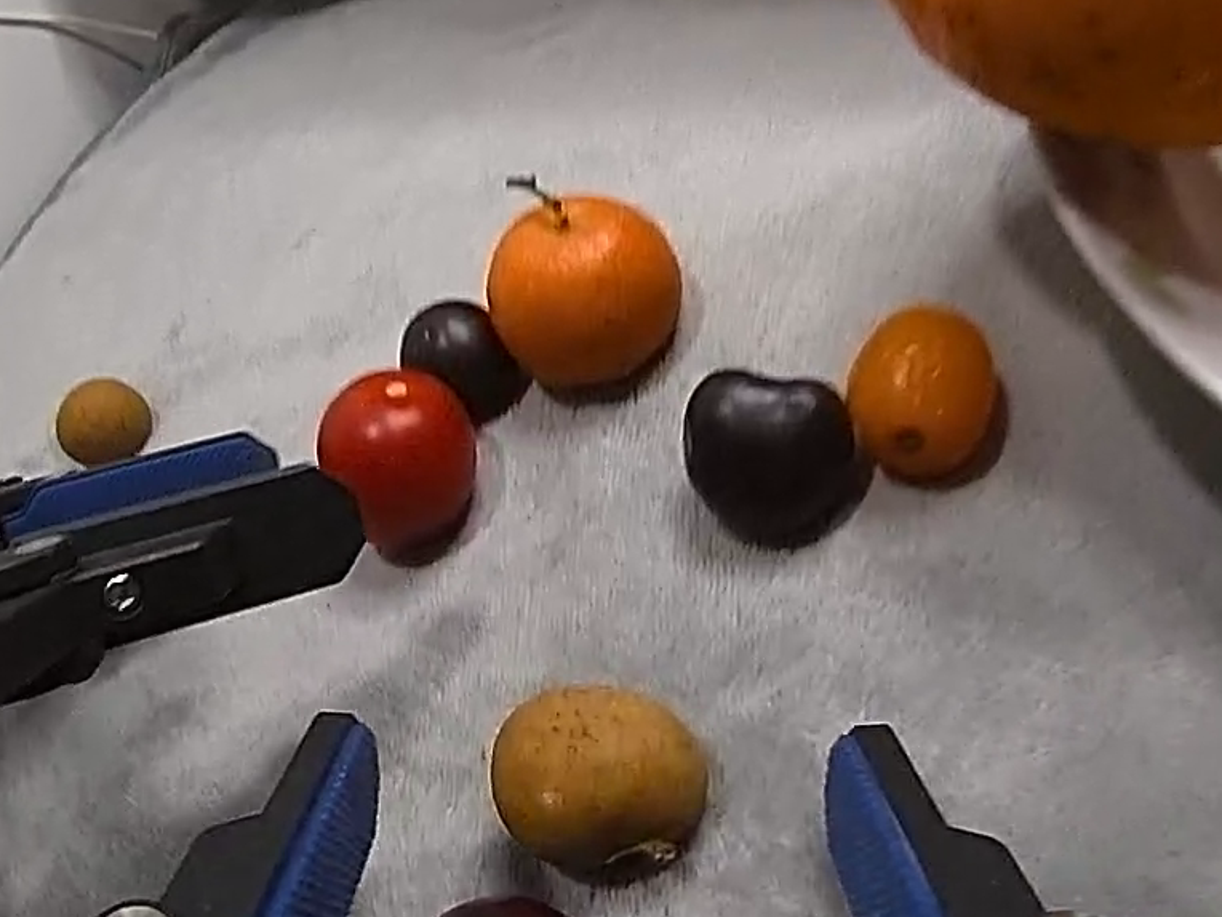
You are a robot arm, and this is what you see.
To get to the tomato at pixel <395, 458>, must the brown fruit at pixel <599, 794> move right or left in the picture? left
Considering only width, is the brown fruit at pixel <599, 794> too wide to pass between fingers opened to 2 inches? Answer yes or no. No
On screen, must the brown fruit at pixel <599, 794> move down or up to reach the tomato at pixel <395, 458>? up
